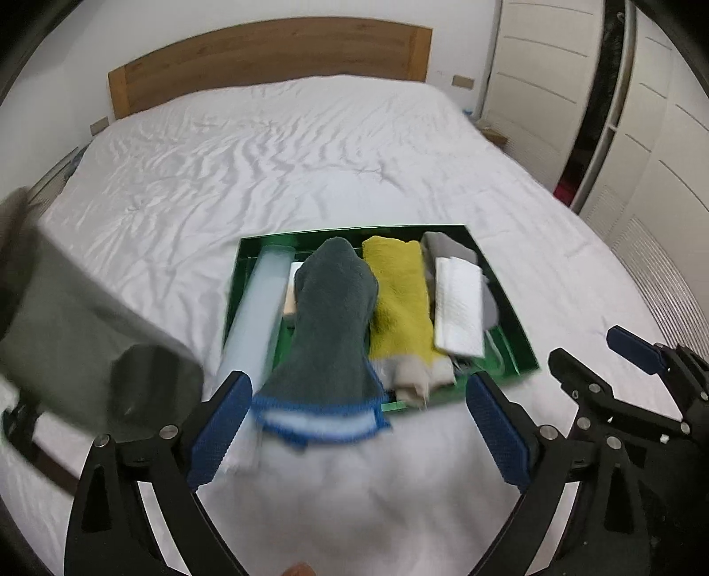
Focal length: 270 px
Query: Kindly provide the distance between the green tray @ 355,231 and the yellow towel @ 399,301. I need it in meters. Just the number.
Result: 0.116
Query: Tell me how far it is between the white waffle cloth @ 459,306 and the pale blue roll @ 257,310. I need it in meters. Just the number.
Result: 0.187
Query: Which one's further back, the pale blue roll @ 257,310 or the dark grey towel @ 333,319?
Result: pale blue roll
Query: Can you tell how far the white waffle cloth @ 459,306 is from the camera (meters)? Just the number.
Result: 0.240
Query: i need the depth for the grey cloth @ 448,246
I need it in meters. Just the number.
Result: 0.285
